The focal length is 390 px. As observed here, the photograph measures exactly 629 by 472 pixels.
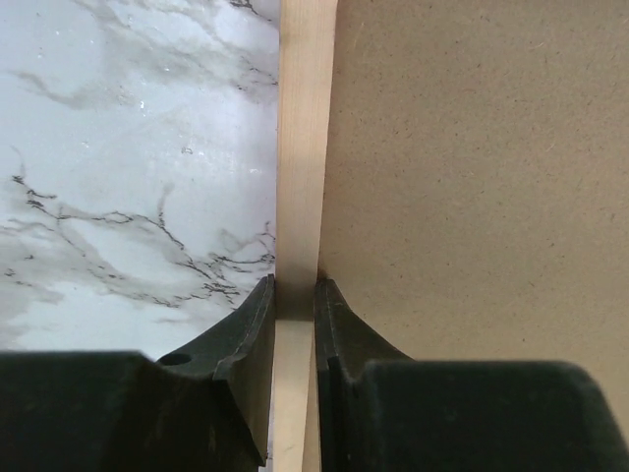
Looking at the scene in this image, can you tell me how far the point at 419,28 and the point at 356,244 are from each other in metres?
0.077

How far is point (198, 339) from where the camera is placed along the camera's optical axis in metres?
0.087

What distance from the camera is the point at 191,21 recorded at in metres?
0.116

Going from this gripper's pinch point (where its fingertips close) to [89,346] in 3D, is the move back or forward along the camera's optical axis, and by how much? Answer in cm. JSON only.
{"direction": "forward", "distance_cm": 3.4}

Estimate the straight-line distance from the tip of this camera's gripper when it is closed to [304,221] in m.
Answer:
0.027

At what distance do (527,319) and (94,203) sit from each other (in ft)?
0.611

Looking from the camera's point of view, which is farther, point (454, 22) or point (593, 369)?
point (593, 369)

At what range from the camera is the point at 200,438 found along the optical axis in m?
0.050

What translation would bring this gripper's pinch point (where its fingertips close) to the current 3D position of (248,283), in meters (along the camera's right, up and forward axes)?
(-0.023, 0.000, 0.015)

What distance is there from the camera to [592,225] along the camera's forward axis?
0.146m

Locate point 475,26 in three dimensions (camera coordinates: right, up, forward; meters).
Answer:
(0.047, 0.064, 0.114)

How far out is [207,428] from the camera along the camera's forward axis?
5.3 centimetres

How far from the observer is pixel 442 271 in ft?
0.518

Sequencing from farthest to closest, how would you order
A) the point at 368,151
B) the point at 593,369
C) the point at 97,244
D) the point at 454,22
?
1. the point at 593,369
2. the point at 97,244
3. the point at 368,151
4. the point at 454,22

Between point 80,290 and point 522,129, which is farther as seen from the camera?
point 80,290

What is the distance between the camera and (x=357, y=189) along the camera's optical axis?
5.54 inches

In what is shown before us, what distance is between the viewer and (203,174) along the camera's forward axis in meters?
0.141

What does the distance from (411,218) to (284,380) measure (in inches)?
3.69

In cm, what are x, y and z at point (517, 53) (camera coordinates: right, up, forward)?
(6.2, 5.8, 11.7)

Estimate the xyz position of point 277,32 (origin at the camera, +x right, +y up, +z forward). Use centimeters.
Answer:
(-1.2, 6.4, 11.8)

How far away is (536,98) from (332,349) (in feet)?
0.348

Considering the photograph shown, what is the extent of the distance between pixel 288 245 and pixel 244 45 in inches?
2.70

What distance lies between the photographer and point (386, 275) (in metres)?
0.159

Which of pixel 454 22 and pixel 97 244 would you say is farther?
pixel 97 244

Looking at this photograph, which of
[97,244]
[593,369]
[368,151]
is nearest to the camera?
[368,151]

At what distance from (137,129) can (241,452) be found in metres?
0.112

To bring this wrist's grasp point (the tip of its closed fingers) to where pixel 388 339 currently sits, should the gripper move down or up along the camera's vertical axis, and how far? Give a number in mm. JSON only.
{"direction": "down", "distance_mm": 27}
